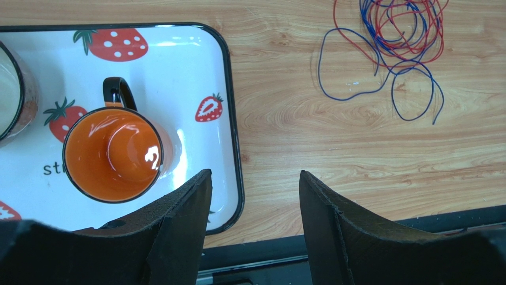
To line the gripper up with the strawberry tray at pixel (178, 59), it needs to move 0.101 metres to the left.
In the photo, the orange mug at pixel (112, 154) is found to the left of the gripper.
